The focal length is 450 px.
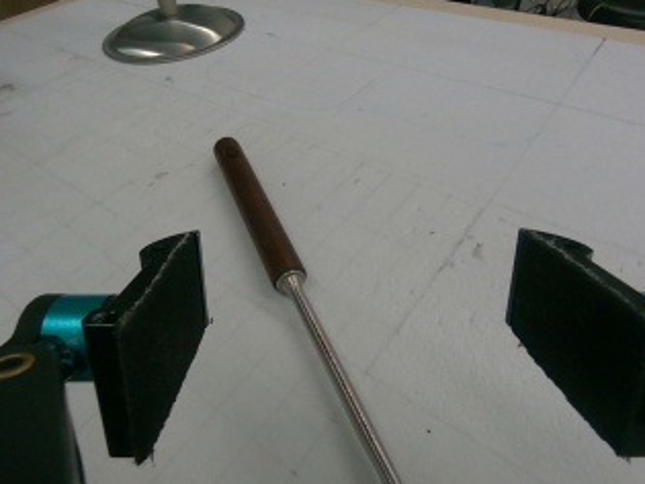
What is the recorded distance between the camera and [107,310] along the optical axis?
0.223 feet

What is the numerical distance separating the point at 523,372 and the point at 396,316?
0.180ft

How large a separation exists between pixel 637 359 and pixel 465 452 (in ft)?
0.352

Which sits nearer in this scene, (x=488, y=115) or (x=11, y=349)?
(x=11, y=349)

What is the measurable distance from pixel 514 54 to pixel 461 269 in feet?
0.829

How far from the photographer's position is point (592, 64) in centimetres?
35.7

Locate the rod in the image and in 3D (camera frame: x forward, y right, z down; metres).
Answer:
(287, 265), at (0.205, -0.016, 0.011)

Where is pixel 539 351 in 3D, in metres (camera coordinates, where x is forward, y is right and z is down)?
(0.093, 0.045, 0.023)

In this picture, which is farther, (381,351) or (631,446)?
(381,351)

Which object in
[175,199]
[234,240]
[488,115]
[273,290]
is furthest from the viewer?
[488,115]

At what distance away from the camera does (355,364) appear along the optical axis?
7.32 inches

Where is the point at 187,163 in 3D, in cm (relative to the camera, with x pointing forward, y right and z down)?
(29.5, -9.1, -5.3)

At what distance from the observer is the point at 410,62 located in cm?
37.8

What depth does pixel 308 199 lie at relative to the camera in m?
0.261

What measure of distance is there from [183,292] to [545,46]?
0.411 metres

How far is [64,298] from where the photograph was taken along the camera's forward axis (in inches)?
3.00

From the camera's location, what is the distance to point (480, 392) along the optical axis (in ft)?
0.572

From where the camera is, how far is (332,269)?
22.2 centimetres
